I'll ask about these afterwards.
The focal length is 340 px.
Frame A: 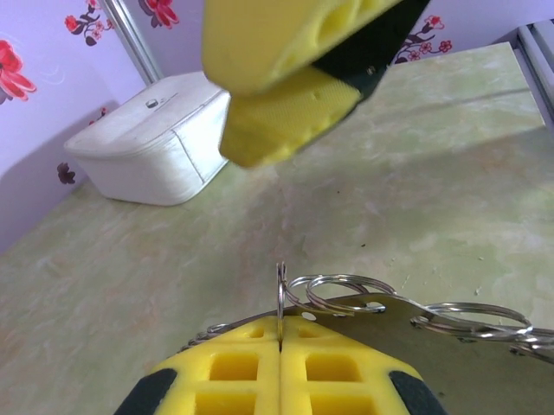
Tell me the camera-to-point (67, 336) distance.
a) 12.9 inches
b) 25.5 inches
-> a
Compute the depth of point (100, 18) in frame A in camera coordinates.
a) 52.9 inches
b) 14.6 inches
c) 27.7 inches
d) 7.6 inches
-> c
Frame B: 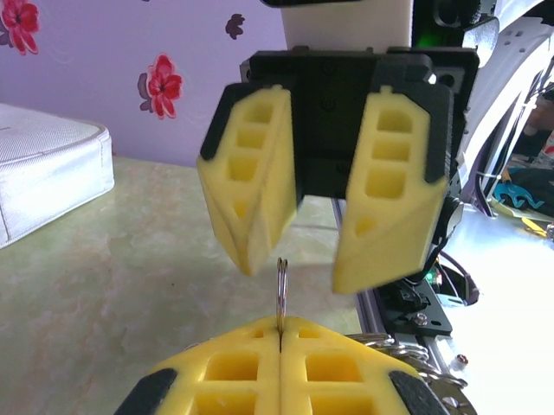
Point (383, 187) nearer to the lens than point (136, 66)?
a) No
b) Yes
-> b
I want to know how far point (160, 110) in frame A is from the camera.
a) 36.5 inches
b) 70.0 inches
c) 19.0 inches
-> c
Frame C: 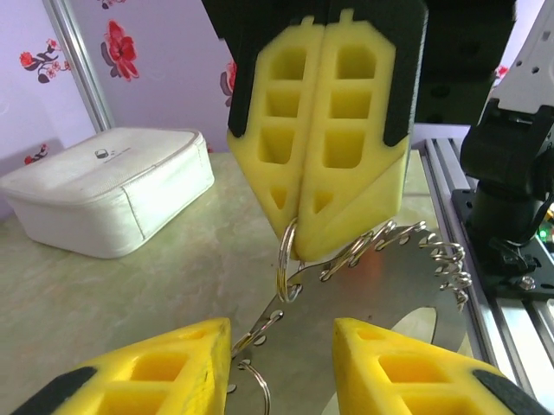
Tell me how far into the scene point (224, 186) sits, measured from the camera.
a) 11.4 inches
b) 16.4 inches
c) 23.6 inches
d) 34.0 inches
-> c
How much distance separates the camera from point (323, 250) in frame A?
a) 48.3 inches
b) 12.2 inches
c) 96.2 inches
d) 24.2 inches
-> b
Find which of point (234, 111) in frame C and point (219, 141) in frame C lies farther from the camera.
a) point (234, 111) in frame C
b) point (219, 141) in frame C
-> b
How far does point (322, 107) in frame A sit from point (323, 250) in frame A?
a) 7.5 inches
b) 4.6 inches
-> a
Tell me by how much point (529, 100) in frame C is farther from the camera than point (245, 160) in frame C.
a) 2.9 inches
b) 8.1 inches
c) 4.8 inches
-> b
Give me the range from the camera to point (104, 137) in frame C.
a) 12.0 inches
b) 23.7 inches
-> b
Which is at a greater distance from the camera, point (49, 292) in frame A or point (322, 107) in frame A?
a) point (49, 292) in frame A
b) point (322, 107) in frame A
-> a
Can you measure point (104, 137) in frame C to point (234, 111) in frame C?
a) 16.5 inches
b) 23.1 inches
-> b
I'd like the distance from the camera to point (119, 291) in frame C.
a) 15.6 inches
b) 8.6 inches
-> a
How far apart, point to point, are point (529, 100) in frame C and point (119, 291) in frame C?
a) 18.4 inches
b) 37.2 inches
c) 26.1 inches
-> a
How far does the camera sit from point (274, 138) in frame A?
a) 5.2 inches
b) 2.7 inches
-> a
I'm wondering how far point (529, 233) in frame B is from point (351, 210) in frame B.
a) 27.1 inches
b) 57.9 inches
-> a
